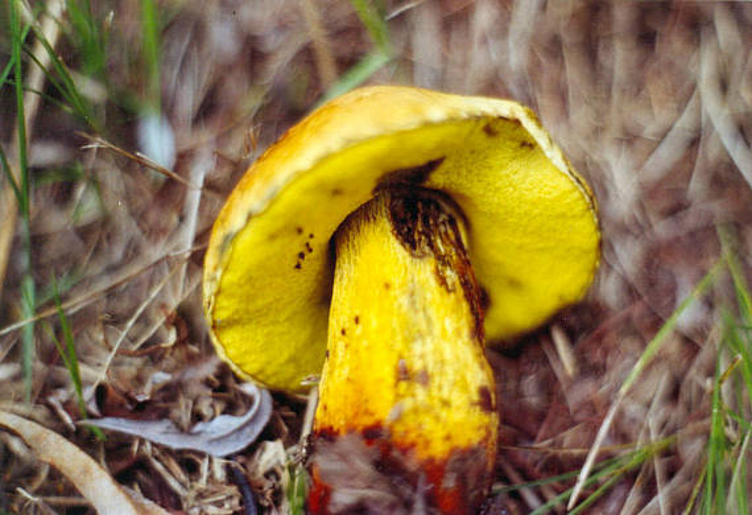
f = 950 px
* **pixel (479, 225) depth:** 7.5 inches
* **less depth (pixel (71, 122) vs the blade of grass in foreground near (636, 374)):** The blade of grass in foreground near (636, 374)
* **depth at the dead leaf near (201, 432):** 8.0 inches
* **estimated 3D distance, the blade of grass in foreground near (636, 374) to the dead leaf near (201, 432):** 3.6 inches
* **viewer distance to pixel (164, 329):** 8.6 inches
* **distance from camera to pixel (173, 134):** 9.4 inches
